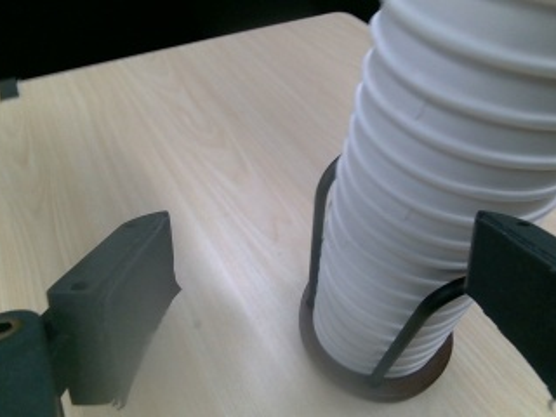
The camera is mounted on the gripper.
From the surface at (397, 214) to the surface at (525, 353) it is 7.1cm.
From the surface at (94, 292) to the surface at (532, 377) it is 29.2cm.
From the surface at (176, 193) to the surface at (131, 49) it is 49.4cm.
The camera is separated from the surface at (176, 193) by 35.4cm.
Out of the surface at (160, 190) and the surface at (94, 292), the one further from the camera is the surface at (160, 190).
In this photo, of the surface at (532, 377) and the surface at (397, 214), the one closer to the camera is the surface at (397, 214).
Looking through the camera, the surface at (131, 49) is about 71.3cm away.
